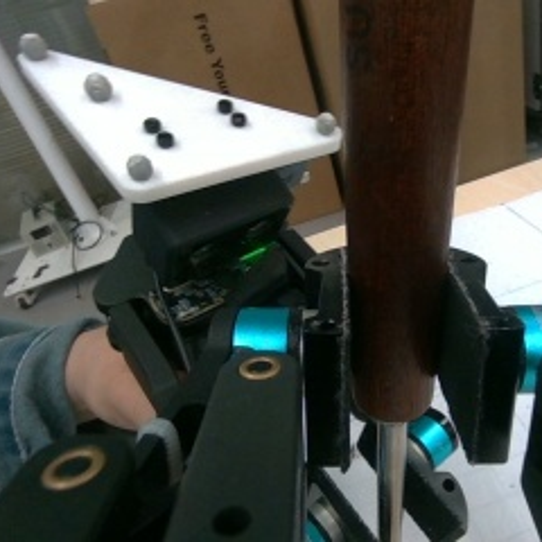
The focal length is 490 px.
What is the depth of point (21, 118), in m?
1.920
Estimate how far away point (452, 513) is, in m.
0.138
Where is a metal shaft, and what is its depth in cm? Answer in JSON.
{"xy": [391, 432], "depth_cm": 11.2}
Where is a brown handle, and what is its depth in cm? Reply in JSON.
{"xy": [405, 37], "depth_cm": 6.9}
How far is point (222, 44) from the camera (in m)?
1.653
